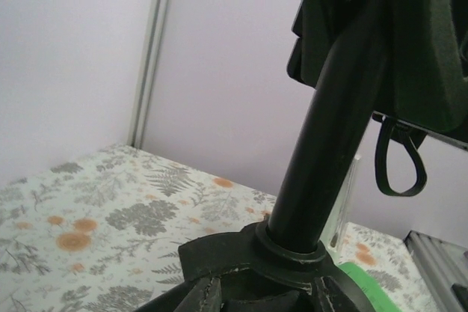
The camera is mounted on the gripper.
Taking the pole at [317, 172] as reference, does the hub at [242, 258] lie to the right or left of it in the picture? left
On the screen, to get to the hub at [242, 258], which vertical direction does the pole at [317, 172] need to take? down
